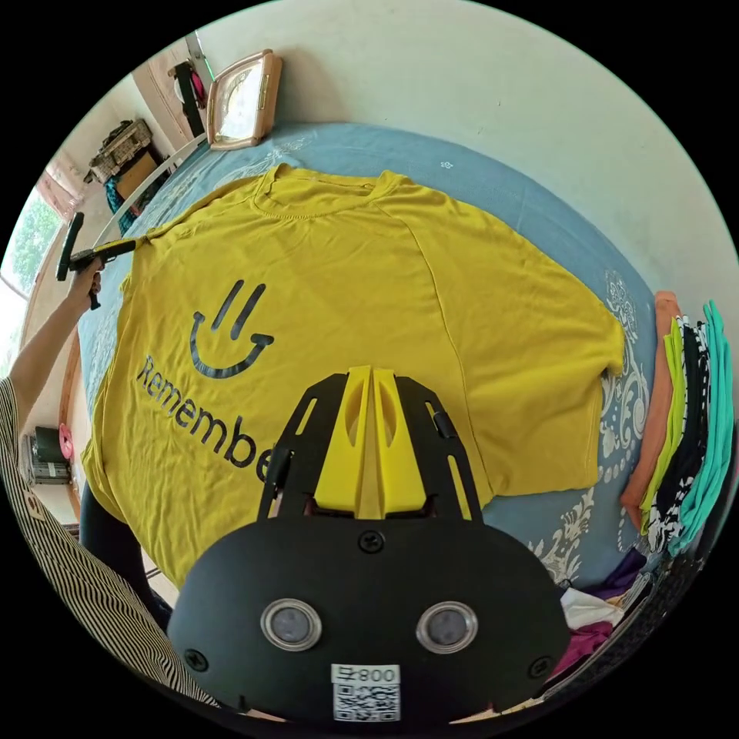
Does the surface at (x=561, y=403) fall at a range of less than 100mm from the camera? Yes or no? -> no
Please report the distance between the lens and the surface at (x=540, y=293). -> 216mm
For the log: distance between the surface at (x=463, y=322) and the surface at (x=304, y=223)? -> 253mm
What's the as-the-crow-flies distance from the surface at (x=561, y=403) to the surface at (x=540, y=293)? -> 140mm
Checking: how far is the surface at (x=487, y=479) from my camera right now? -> 181mm
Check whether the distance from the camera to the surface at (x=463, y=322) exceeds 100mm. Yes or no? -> yes
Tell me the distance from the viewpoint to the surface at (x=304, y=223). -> 253mm
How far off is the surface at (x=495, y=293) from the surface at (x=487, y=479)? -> 201mm
